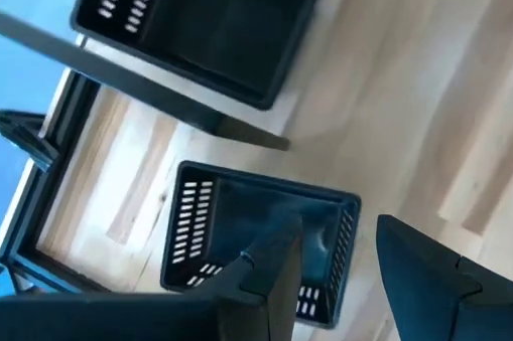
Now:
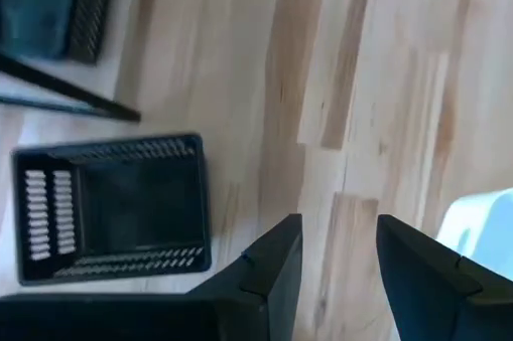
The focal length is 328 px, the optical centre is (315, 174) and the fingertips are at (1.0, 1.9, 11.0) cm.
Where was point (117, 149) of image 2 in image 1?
[270, 183]
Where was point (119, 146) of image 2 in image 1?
[273, 181]
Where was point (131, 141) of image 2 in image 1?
[286, 181]
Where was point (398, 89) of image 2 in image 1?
out of view
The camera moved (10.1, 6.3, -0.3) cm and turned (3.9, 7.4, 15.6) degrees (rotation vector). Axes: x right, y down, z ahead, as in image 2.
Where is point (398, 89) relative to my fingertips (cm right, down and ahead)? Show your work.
Same point in image 1: out of view, so can't triangulate
Depth ≈ 31.7 cm
Right of the camera = (x - centre x) * depth / focal length = (398 - 315) * 31.7 / 328 = 8.0 cm
Down from the camera = (y - centre y) * depth / focal length = (89 - 174) * 31.7 / 328 = -8.2 cm
Offset = (right, down, depth) - fingertips = (8.0, -8.2, 31.7) - (1.0, 1.9, 11.0) = (7.0, -10.1, 20.7) cm
Between the fingers? no
